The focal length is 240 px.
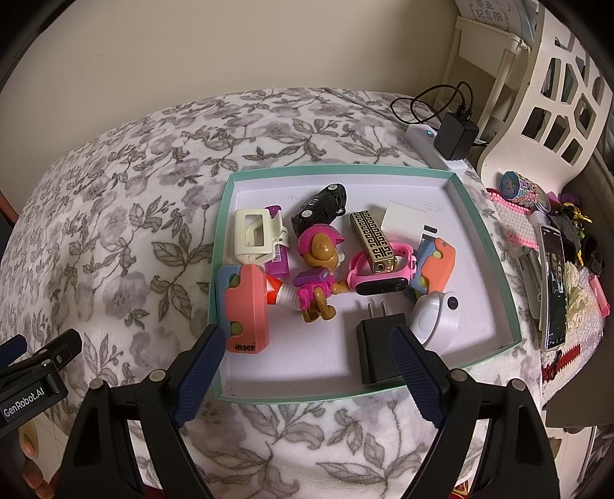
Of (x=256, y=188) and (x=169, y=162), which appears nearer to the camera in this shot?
(x=256, y=188)

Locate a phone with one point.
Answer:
(555, 284)

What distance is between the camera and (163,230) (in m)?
0.248

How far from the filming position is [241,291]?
17.2 cm

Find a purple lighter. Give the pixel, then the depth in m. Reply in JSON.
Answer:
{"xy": [278, 257], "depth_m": 0.214}

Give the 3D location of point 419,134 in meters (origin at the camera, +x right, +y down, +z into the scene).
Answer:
(0.180, -0.204, 0.301)

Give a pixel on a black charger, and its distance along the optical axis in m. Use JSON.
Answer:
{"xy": [457, 136], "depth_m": 0.232}

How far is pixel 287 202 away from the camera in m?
0.259

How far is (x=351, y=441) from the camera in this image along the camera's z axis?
0.151 metres

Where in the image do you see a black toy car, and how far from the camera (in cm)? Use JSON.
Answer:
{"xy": [321, 205], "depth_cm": 21.9}

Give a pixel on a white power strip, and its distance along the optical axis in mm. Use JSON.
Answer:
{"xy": [423, 141], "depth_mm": 296}

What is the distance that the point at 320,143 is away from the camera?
0.311m

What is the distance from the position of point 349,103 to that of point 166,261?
16.98 inches

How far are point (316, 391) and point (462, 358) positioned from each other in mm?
144

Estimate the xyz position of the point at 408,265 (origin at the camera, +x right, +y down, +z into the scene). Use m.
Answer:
(0.087, 0.001, 0.186)

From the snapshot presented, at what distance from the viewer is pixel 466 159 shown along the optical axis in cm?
32.4

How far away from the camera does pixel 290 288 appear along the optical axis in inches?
7.67

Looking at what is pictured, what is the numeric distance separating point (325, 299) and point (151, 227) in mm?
237

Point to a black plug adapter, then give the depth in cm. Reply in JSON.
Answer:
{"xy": [378, 347], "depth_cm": 16.1}

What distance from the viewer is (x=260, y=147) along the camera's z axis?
1.011 ft

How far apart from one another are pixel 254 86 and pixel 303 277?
50.1 cm

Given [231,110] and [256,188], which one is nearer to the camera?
[256,188]

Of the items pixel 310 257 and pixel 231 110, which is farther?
pixel 231 110
